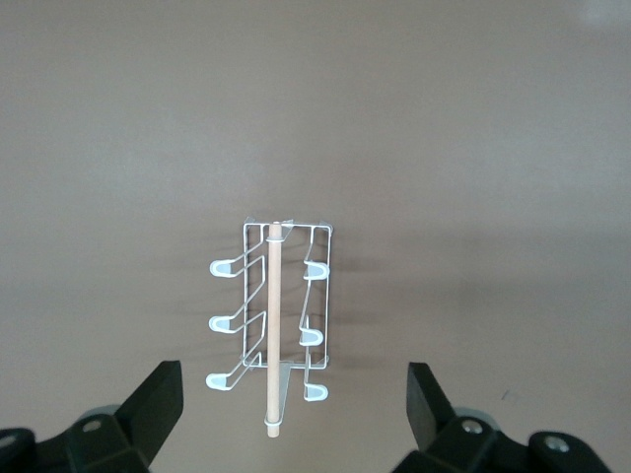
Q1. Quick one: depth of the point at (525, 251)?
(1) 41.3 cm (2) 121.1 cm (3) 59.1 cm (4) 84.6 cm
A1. 3

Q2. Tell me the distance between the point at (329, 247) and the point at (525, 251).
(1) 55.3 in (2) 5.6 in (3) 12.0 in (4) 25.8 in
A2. 3

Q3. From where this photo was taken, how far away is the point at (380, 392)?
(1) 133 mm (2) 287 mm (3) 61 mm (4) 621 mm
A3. 4

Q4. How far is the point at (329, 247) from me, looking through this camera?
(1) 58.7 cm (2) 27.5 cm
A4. 1

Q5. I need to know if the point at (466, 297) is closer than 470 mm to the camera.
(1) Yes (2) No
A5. 2

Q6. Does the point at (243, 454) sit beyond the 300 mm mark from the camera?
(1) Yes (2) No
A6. 1

